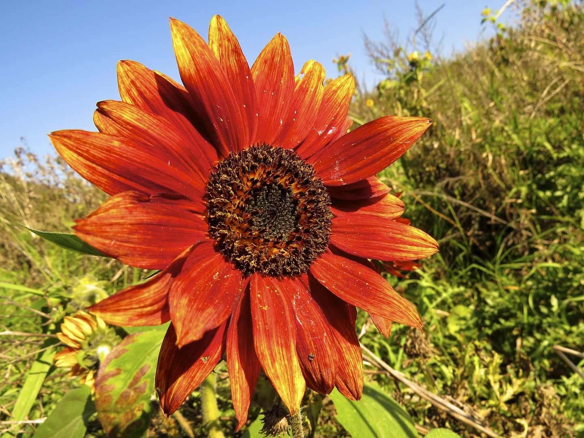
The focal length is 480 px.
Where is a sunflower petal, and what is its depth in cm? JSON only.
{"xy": [124, 163], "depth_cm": 15.3}
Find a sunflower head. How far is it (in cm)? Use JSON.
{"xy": [246, 217], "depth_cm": 19.1}
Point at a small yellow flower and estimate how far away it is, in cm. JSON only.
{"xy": [84, 344], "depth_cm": 21.7}
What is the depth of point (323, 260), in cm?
19.9
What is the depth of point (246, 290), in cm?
17.9
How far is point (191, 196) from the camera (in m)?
0.178
